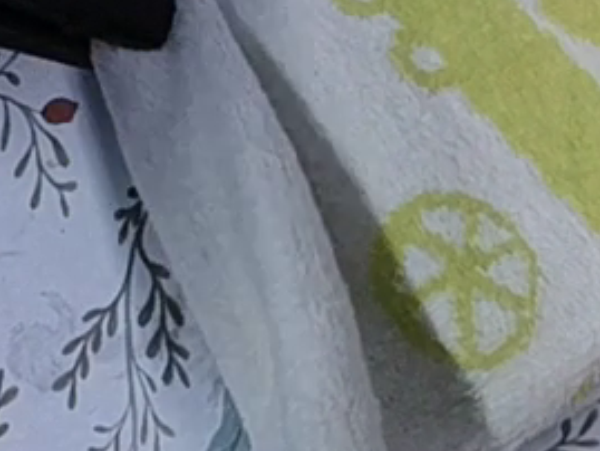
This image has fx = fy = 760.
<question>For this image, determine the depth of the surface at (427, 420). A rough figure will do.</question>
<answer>13 cm</answer>
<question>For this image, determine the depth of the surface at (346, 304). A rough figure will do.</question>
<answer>13 cm</answer>
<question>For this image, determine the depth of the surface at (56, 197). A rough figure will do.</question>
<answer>18 cm</answer>
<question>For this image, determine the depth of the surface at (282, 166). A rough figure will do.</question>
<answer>14 cm</answer>
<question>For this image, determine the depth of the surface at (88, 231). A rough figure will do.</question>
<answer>17 cm</answer>
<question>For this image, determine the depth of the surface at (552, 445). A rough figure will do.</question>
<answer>13 cm</answer>
